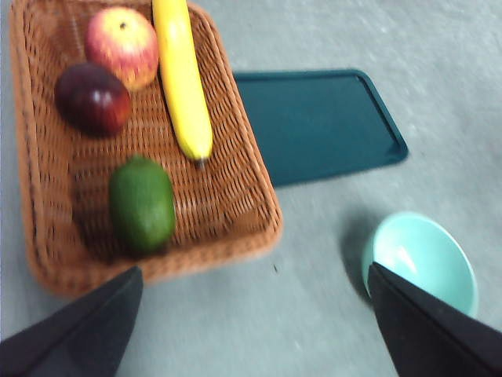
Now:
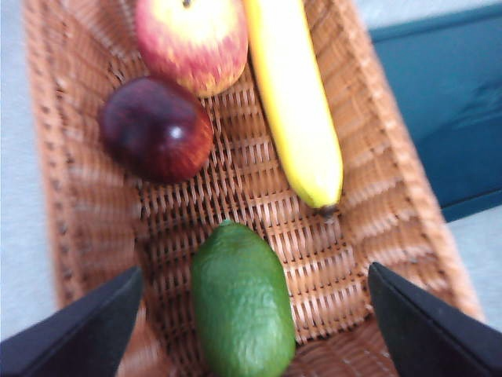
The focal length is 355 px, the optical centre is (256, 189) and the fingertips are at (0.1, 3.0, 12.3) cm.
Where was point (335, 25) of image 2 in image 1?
[213, 56]
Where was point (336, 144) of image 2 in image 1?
[209, 123]
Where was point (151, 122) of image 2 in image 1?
[94, 86]
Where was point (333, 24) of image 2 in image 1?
[212, 56]
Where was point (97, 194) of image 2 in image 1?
[48, 131]
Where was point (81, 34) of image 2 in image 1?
[43, 37]
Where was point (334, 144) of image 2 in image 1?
[207, 120]
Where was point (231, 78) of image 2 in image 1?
[146, 79]
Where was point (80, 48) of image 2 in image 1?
[42, 45]
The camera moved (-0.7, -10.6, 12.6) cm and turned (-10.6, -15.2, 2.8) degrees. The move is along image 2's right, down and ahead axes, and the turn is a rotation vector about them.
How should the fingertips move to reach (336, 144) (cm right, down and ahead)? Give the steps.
In image 1: (209, 123)
Lens distortion: small
Without the rotation = (209, 123) rotated by (10.6, 15.2, -2.8) degrees = (299, 52)
Shift in y = 52 - 144 = -92 px
Pixels from centre = 52 - 189 = -137 px
Depth = (focal length * move down - pixels from centre * move ahead) / shift = (355 * (-10.6) - (-137) * 12.6) / (-92) = (-3763 - (-1726.2)) / (-92) = -2036.8 / (-92) = 22.1 cm
Right of the camera = (x - centre x) * depth / focal length = (336 - 256) * 22.1 / 355 = 5.0 cm
Down from the camera = (y - centre y) * depth / focal length = (144 - 189) * 22.1 / 355 = -2.8 cm
Offset = (right, down, depth) - fingertips = (5.0, -2.8, 22.1) - (0.1, 3.0, 12.3) = (4.9, -5.8, 9.8) cm
Between the fingers? no
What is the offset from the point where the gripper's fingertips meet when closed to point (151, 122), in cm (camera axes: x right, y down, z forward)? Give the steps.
In image 1: (94, 86)
Lens distortion: small
Without the rotation = (94, 86) rotated by (10.6, 15.2, -2.8) degrees = (185, 28)
Shift in y = 28 - 122 = -94 px
Pixels from centre = 28 - 189 = -161 px
Depth = (focal length * move down - pixels from centre * move ahead) / shift = (355 * (-10.6) - (-161) * 12.6) / (-94) = (-3763 - (-2028.6)) / (-94) = -1734.4 / (-94) = 18.5 cm
Right of the camera = (x - centre x) * depth / focal length = (151 - 256) * 18.5 / 355 = -5.5 cm
Down from the camera = (y - centre y) * depth / focal length = (122 - 189) * 18.5 / 355 = -3.5 cm
Offset = (right, down, depth) - fingertips = (-5.5, -3.5, 18.5) - (0.1, 3.0, 12.3) = (-5.6, -6.5, 6.2) cm
Between the fingers? no
